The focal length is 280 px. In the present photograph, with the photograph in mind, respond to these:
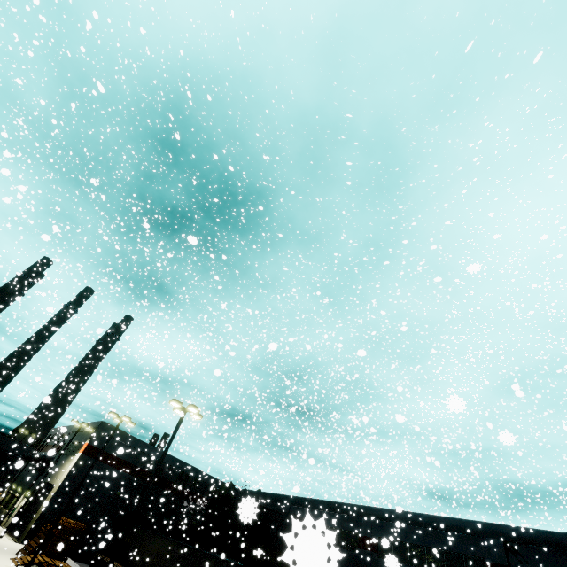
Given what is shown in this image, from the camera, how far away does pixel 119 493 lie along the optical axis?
31906 mm

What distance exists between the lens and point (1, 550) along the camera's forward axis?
21.1 meters

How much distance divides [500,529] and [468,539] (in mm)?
2722

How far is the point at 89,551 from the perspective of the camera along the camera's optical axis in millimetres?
28750

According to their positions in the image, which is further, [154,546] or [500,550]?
[154,546]

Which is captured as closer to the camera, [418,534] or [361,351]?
[361,351]

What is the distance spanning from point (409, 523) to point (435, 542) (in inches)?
91.1

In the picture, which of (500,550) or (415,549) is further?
(415,549)

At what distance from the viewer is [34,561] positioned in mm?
19797

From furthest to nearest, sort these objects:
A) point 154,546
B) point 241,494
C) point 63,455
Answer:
point 241,494 → point 63,455 → point 154,546

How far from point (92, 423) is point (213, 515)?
60.8 feet

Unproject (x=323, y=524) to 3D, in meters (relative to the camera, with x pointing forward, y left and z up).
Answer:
(0.96, -0.14, -0.82)

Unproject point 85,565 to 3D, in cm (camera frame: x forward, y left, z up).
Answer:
(2728, 1905, -2715)

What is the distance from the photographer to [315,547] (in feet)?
3.03

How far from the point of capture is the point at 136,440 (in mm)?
34812

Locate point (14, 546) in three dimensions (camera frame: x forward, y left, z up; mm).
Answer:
(23938, 22703, -22180)

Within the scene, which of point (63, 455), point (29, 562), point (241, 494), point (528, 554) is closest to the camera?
point (29, 562)

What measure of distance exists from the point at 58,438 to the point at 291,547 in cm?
3678

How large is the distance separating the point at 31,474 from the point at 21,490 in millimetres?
2070

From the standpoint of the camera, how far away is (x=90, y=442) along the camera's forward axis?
31562mm

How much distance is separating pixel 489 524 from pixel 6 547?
38856mm

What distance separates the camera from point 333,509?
103 feet

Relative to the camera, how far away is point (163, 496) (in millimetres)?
34906
